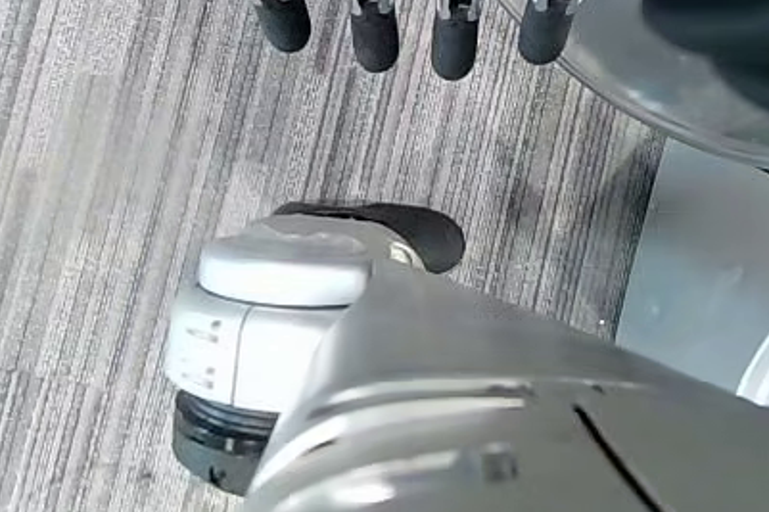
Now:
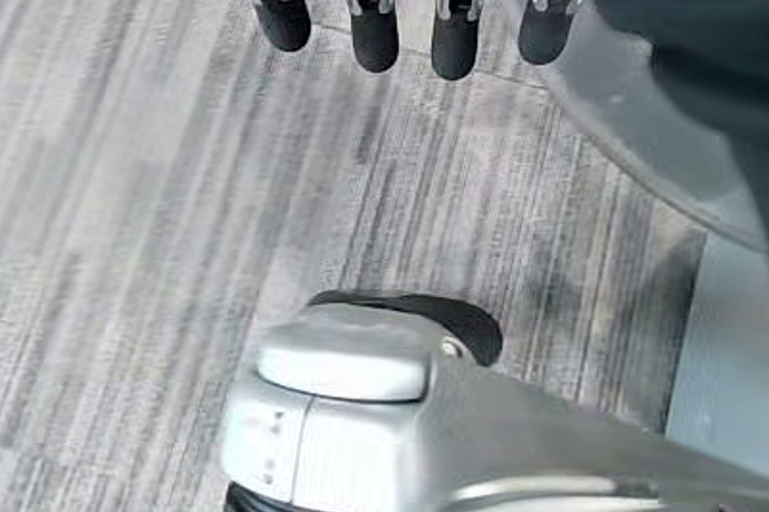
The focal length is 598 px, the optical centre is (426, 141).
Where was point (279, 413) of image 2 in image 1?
[216, 322]
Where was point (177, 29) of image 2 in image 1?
out of view
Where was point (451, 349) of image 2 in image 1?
[401, 255]
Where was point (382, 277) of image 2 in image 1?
[345, 187]
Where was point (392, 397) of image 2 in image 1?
[330, 303]
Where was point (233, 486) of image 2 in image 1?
[180, 391]
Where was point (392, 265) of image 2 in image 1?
[354, 175]
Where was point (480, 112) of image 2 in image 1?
hidden
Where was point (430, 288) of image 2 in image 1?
[394, 197]
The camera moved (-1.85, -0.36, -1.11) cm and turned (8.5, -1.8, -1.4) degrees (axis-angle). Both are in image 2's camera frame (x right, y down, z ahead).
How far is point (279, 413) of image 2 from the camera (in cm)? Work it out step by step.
Match in image 1: (216, 322)
Lens distortion: small
Corrected for the turn = (216, 322) rotated by (-8.5, 1.8, 1.4) degrees = (220, 416)
Parallax in x = 220 - 279 = -59 px
Pixels from centre = 220 - 426 = -206 px
Depth = (focal length * move right - pixels from centre * move ahead) / parallax = (598 * (-1.85) - (-206) * (-1.11)) / (-59) = (-1106.3 - 228.66) / (-59) = -1334.96 / (-59) = 22.6 cm
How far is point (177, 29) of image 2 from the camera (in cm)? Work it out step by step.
Match in image 1: out of view, so can't triangulate
Depth ~ 57.7 cm
